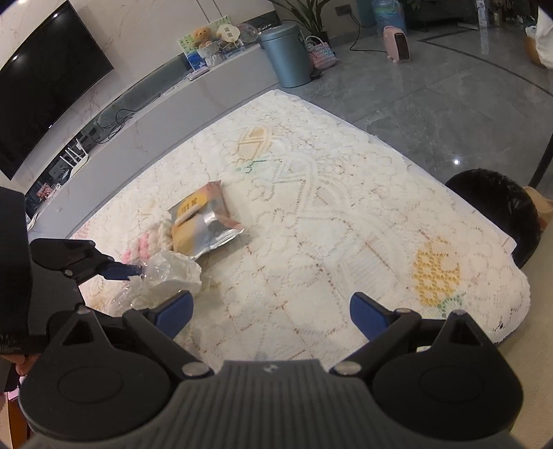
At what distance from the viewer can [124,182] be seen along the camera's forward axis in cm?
154.8

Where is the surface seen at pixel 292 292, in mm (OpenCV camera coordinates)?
(18, 55, 239)

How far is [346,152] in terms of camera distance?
1.047ft

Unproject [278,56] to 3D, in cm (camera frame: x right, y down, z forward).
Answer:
(2.8, -104.6, 127.4)

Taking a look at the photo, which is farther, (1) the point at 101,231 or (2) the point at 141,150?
(2) the point at 141,150

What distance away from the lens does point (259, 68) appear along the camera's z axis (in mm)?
1427

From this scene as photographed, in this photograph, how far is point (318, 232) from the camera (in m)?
0.267

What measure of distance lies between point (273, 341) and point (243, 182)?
0.224 metres

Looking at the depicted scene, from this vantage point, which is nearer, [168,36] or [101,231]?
[101,231]

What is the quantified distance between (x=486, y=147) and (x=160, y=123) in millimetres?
1721

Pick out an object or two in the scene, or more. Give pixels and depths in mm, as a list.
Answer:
- plastic bag (169, 276): 216 mm
- snack packet (202, 221): 285 mm

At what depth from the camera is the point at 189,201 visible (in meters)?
0.333

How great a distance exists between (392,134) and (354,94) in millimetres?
420

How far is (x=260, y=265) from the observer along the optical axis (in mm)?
270

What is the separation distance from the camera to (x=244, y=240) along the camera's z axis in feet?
0.974

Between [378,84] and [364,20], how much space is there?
1170mm

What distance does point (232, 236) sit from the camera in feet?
0.922

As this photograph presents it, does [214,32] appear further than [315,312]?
Yes
